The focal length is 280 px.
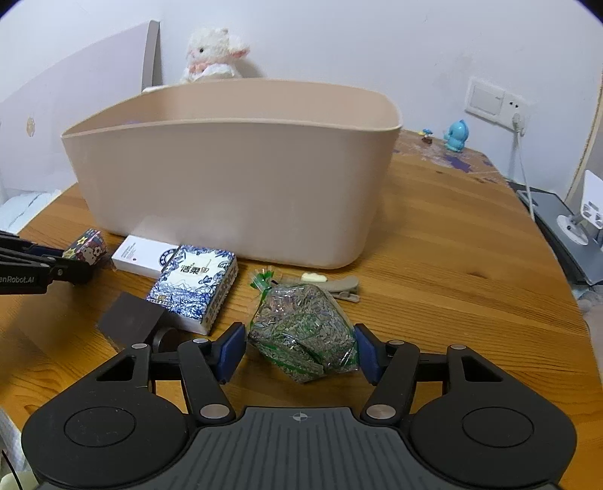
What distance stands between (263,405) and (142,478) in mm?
119

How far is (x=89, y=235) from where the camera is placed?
7.89 inches

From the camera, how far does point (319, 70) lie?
0.524 m

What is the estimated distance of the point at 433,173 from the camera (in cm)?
39.2

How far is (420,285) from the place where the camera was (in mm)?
217

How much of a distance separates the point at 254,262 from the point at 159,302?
0.086 meters

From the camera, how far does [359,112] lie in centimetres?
28.0

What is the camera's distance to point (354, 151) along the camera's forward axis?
14.1 centimetres

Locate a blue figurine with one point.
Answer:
(456, 136)

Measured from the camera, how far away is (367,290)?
21.2cm

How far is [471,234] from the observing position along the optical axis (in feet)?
0.913

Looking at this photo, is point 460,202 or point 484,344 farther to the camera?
point 460,202

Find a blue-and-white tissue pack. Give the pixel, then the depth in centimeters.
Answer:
(196, 286), 17.7 centimeters

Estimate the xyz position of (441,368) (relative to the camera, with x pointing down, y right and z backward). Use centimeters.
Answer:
(3.6, 4.9, -8.4)

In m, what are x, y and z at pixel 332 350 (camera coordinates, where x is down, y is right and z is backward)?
(0.039, 0.015, -0.123)

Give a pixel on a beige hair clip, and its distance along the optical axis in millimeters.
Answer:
[339,286], 196 millimeters

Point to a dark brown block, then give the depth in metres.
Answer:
[127, 320], 0.142 metres

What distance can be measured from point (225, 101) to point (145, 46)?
0.498m

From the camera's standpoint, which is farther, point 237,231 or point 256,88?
point 256,88

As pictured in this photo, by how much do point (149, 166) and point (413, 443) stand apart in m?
0.197

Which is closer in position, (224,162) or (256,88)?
(224,162)
